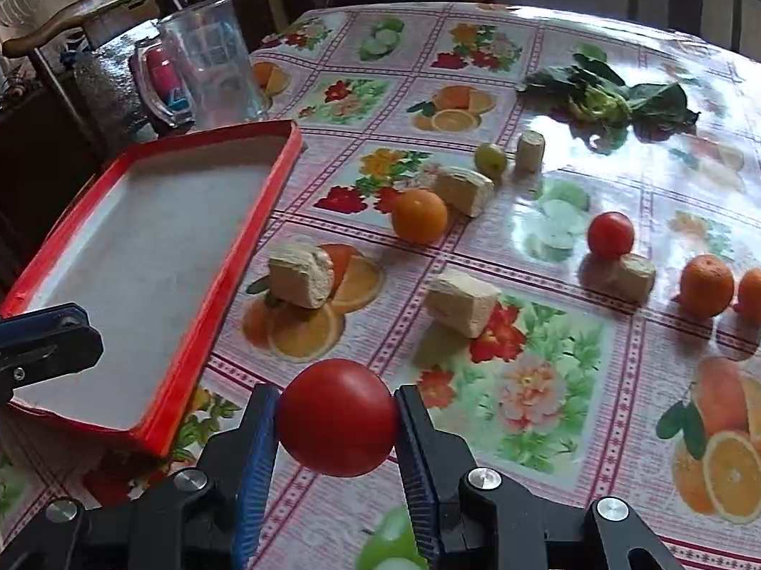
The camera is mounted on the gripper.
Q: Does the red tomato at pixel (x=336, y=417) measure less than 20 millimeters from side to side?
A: Nope
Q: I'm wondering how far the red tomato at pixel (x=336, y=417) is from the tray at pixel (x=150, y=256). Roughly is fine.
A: Approx. 271 millimeters
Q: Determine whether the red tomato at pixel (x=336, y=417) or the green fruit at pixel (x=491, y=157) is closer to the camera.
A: The red tomato
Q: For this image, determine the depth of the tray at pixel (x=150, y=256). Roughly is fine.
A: Approx. 325 millimeters
